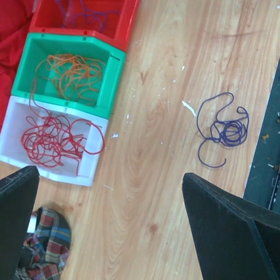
Figure out the distance from the fingertips to the green bin located at 115,58.
Roughly 32.7 centimeters.

